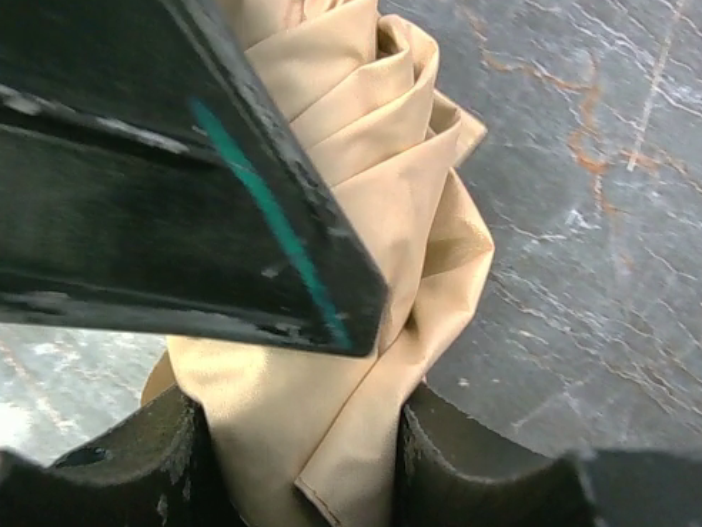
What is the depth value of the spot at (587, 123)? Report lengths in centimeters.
~20.0 cm
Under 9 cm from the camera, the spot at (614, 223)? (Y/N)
N
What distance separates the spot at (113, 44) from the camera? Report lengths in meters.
~0.065 m
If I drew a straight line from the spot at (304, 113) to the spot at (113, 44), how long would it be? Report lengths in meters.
~0.048 m
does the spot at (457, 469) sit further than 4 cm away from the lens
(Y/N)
Y
